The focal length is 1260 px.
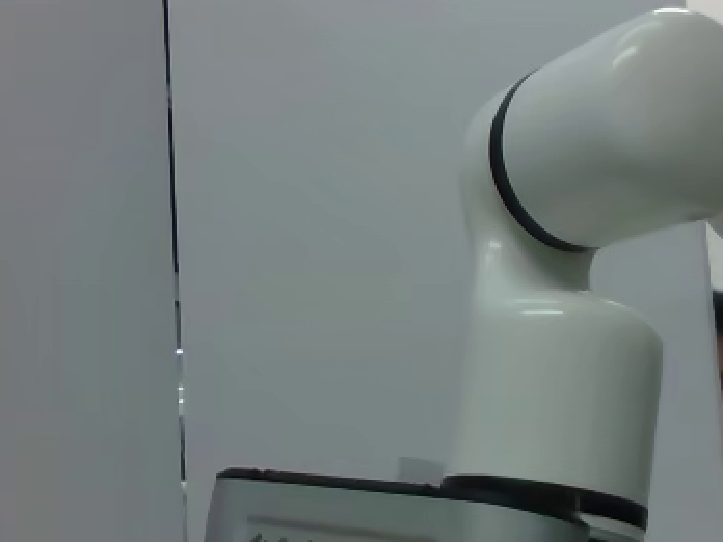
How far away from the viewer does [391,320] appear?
3.116ft

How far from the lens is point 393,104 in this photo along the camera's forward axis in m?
0.98

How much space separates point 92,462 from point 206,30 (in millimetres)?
379

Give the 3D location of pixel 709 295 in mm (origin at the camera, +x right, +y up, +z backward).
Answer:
(234, -18, -881)

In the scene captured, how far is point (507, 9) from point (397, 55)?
8.8cm

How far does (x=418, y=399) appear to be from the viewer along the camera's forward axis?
93.2cm

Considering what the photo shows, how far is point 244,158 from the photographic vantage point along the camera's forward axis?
3.342 ft

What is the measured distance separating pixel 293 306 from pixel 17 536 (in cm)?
28.8

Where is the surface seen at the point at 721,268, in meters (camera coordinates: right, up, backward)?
(0.702, 0.001, -2.557)

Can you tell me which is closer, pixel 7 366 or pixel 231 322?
pixel 7 366

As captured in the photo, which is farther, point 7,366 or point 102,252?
point 102,252

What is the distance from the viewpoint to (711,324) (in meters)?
0.88

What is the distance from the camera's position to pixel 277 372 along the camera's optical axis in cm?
97.4

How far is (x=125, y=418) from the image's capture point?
3.043 feet

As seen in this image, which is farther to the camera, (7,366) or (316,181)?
(316,181)

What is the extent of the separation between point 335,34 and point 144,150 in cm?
17.6

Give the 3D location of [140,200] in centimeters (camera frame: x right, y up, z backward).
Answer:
(-17.4, 5.6, -99.4)

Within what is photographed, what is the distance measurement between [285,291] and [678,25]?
609mm

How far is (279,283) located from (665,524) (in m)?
0.34

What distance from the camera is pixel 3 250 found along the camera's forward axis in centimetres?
83.0

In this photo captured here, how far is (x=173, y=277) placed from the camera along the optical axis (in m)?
1.02
